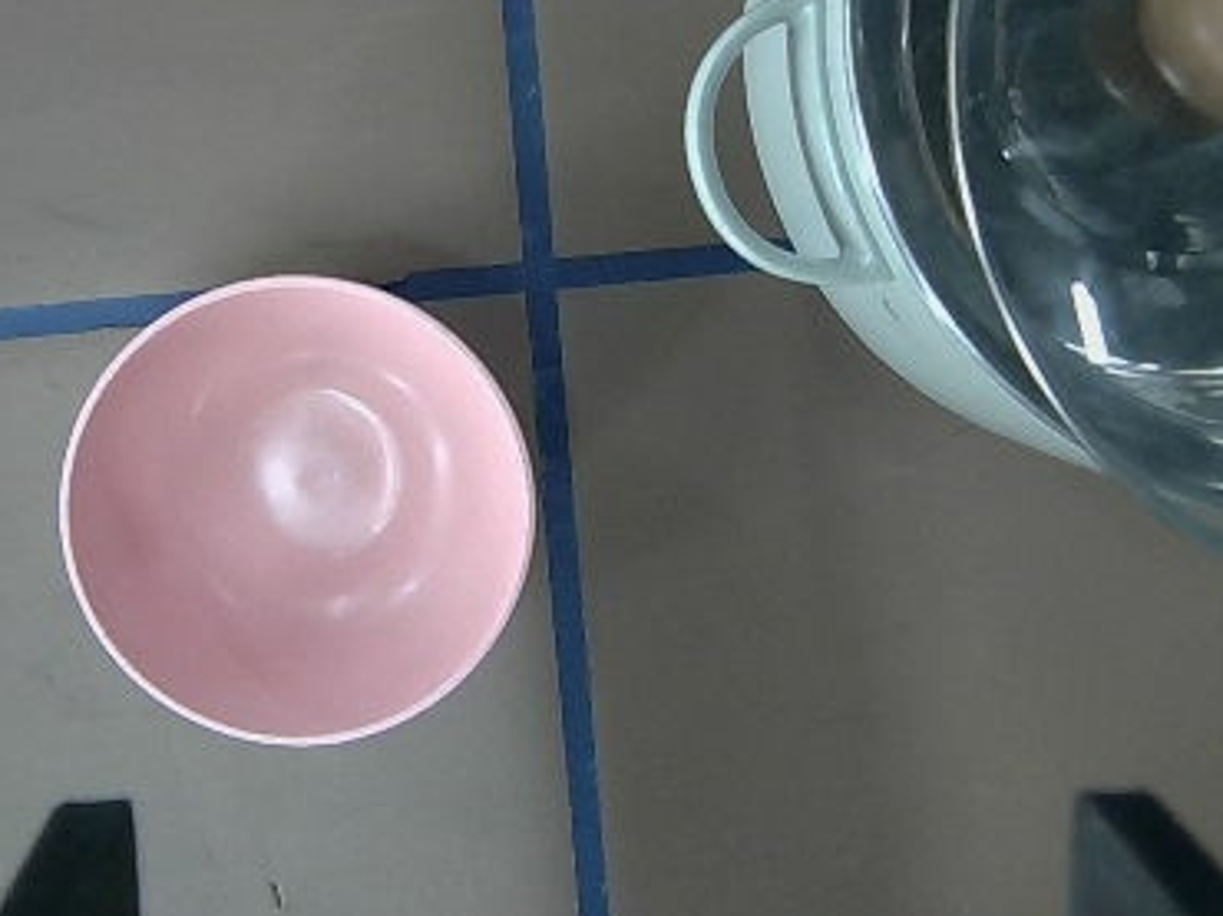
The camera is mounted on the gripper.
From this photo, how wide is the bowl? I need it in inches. 5.3
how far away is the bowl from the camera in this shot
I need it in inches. 18.8
